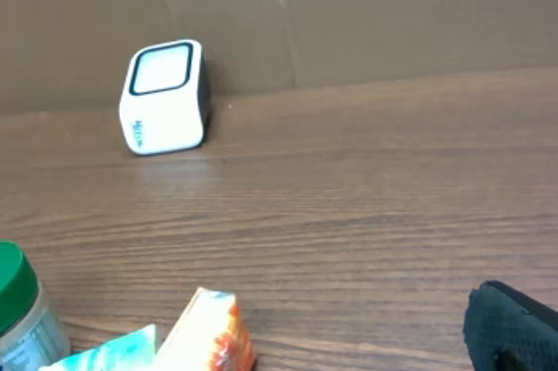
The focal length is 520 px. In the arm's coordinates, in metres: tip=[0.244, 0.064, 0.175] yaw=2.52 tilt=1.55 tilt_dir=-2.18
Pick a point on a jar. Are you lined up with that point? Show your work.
Jar: pixel (21, 339)
Where the gripper would land if lowered straight down: below the image
Offset right in the image ~ -0.146 m
Offset up in the image ~ 0.130 m
Image right, in the arm's axes = (cos(yaw), sin(yaw)) = (cos(2.52), sin(2.52)) = (-0.813, 0.582)
Image up, in the arm's axes = (-sin(yaw), cos(yaw)) = (-0.582, -0.813)
Move = offset right * image right + offset up * image up = -0.146 * (-0.813, 0.582) + 0.130 * (-0.582, -0.813) = (0.043, -0.191) m
New position = tip + move = (0.244, 0.064) + (0.043, -0.191) = (0.287, -0.127) m
Distance to move = sqrt(0.043**2 + (-0.191)**2) = 0.196 m
Lined up (within 0.02 m)? 0.196 >= 0.02, so no
